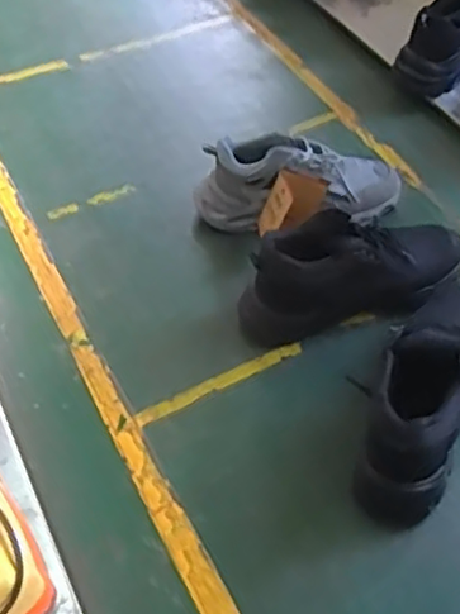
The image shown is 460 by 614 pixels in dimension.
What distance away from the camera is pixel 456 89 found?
4.144 ft

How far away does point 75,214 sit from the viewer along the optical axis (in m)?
1.13

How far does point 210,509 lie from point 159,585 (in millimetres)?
92

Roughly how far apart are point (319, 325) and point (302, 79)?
23.35 inches

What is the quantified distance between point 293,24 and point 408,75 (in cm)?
34.8

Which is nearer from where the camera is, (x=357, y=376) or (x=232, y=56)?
(x=357, y=376)

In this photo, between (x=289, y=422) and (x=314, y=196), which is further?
(x=314, y=196)

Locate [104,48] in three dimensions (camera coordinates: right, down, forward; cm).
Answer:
(-23.2, -47.6, 139.8)

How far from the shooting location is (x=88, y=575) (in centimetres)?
82.6

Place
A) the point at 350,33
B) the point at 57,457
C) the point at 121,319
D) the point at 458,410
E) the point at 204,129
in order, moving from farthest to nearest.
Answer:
the point at 350,33, the point at 204,129, the point at 121,319, the point at 57,457, the point at 458,410

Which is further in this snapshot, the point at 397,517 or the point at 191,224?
the point at 191,224

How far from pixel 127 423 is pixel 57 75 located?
70.6cm

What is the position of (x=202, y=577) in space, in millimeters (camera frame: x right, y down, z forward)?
(-28, 275, 812)

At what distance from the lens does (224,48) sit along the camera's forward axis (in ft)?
4.62

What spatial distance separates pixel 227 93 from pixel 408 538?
31.65 inches

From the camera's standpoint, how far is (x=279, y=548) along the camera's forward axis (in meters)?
0.83

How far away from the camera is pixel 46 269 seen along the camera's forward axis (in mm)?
1071

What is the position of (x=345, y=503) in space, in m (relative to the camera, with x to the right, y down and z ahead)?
(0.126, 0.213, 0.853)

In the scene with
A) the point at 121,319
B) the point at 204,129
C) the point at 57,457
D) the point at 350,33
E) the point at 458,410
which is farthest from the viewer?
the point at 350,33

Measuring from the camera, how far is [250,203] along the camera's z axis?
1072mm

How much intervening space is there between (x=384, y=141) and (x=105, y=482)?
28.89 inches

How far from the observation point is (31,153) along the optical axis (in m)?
1.22

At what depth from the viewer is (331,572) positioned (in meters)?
0.81
